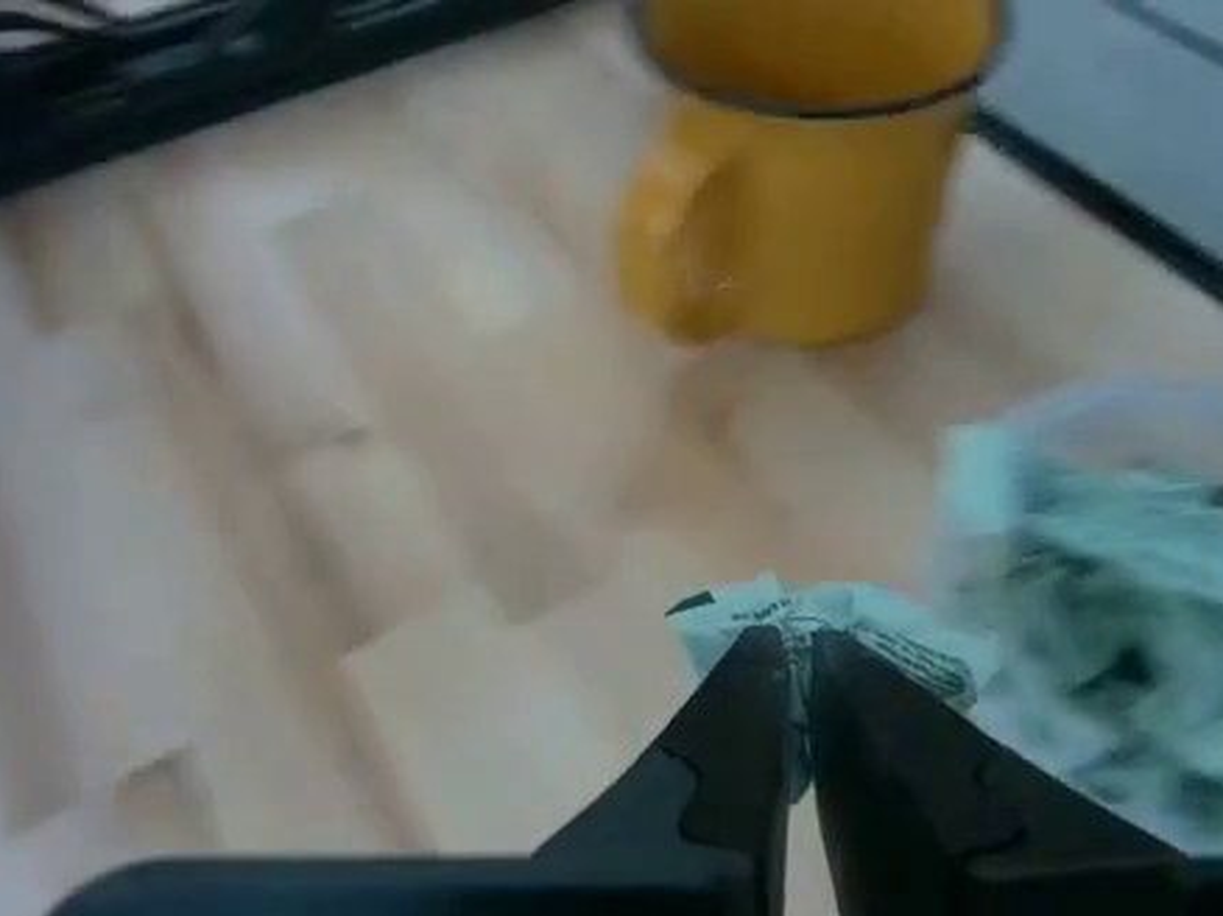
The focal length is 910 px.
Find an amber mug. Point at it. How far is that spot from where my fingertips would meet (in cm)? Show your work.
Where the fingertips would meet: pixel (801, 669), depth ≈ 11.0 cm
Amber mug: pixel (786, 191), depth ≈ 26.1 cm
Ahead = object depth - fingertip depth = 26.1 - 11.0 = 15.1 cm
Right of the fingertips ≈ 1.0 cm
Down from the fingertips ≈ -11.2 cm
Distance = sqrt(ahead^2 + right^2 + down^2) = sqrt(15.1^2 + 1.0^2 + (-11.2)^2) = 18.8 cm
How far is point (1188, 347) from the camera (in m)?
0.315
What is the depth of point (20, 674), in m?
0.248
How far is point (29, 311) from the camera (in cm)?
32.8
